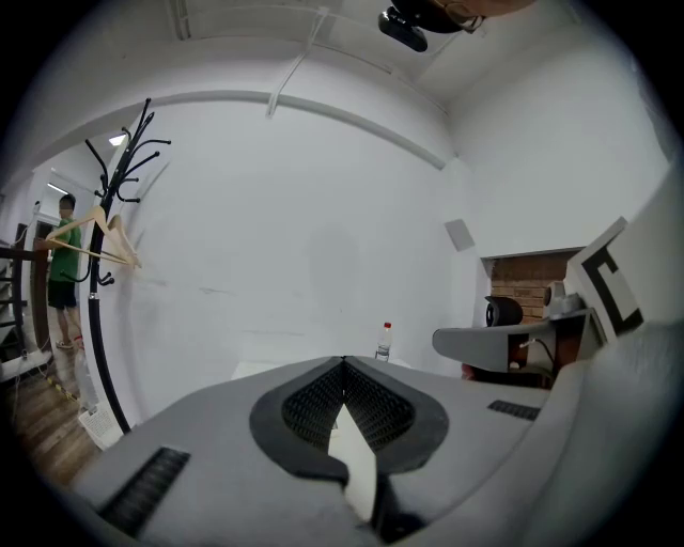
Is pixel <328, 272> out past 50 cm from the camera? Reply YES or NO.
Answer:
YES
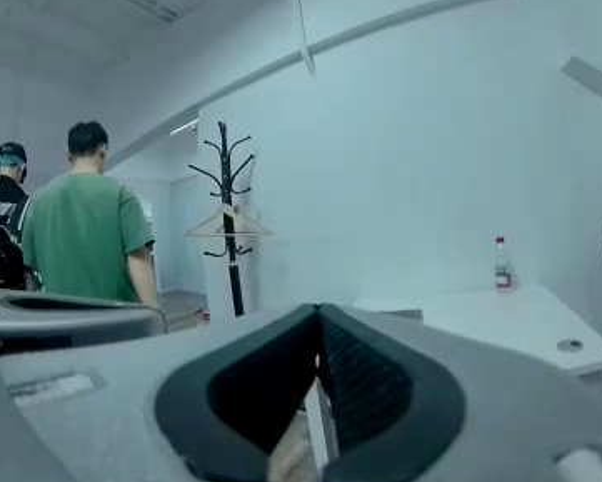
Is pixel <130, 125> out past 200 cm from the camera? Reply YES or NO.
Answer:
YES
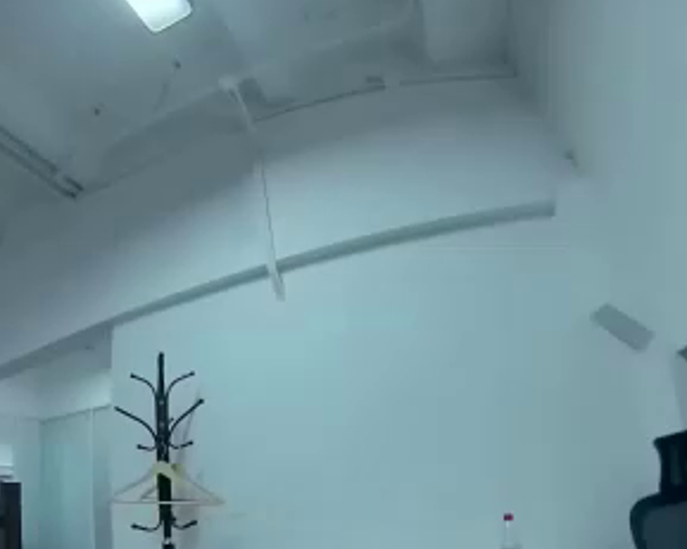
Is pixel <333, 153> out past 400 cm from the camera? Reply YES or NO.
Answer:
NO
